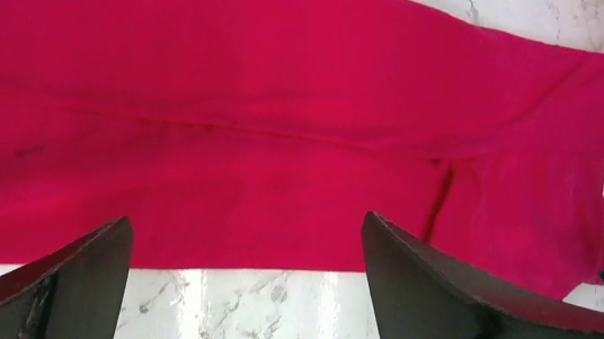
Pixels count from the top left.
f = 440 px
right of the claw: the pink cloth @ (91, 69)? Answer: nope
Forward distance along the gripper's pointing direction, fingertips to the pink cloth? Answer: about 13cm
